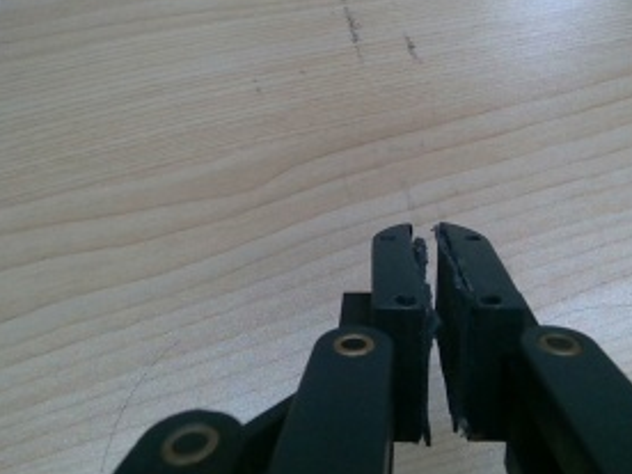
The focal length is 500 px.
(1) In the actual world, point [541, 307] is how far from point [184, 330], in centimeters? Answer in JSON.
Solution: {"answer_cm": 10.7}
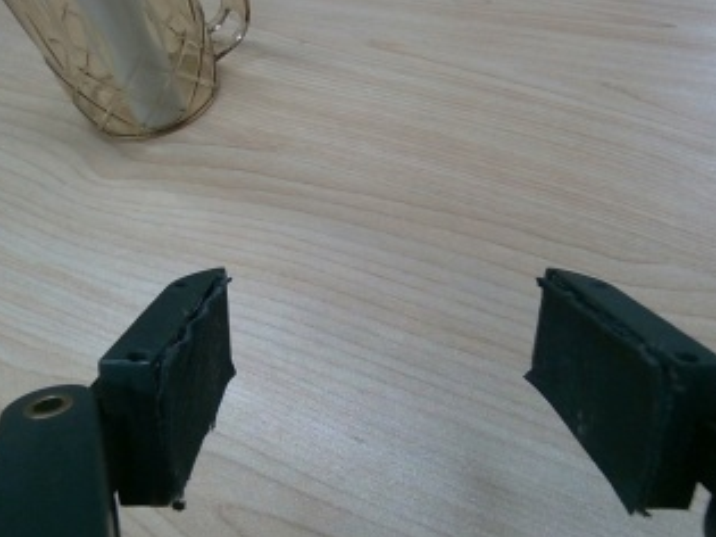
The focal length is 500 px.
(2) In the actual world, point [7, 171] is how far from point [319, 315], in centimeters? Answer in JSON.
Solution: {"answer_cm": 17.0}
